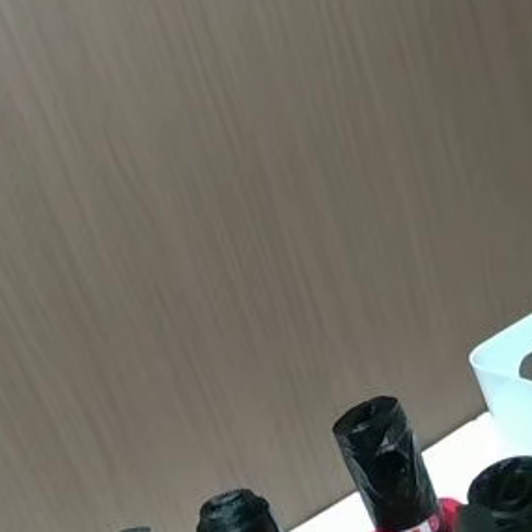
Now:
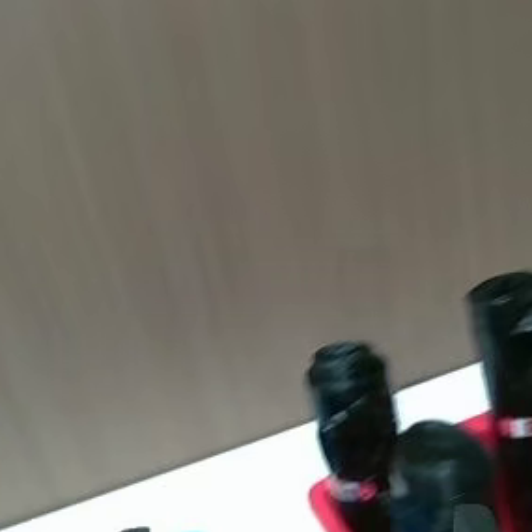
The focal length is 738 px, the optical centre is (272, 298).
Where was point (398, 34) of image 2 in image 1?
[245, 201]
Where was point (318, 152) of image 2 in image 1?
[191, 313]
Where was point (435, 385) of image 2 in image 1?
[341, 508]
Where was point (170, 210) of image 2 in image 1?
[60, 388]
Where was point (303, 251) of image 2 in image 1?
[192, 405]
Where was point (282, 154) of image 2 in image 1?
[158, 320]
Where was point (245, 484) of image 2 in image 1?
out of view
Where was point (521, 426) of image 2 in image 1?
out of view
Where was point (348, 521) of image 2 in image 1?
out of view
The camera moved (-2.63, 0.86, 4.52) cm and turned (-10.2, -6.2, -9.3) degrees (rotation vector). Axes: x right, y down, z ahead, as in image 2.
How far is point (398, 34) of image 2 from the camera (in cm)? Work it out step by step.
Match in image 1: (245, 201)
Lens distortion: small
Corrected for the turn = (245, 201) rotated by (10.2, 6.2, 9.3) degrees = (353, 66)
Parallax in x = 353 - 398 = -45 px
Pixels from centre = 353 - 272 = 81 px
Depth = (focal length × move right - pixels from centre × move ahead) / parallax = (738 × (-2.63) - 81 × 4.52) / (-45) = (-1940.94 - 366.12) / (-45) = -2307.06 / (-45) = 51.3 cm
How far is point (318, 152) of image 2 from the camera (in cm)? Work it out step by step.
Match in image 1: (191, 313)
Lens distortion: small
Corrected for the turn = (191, 313) rotated by (10.2, 6.2, 9.3) degrees = (280, 174)
Parallax in x = 280 - 318 = -38 px
Pixels from centre = 280 - 272 = 8 px
Depth = (focal length × move right - pixels from centre × move ahead) / parallax = (738 × (-2.63) - 8 × 4.52) / (-38) = (-1940.94 - 36.16) / (-38) = -1977.1 / (-38) = 52.0 cm
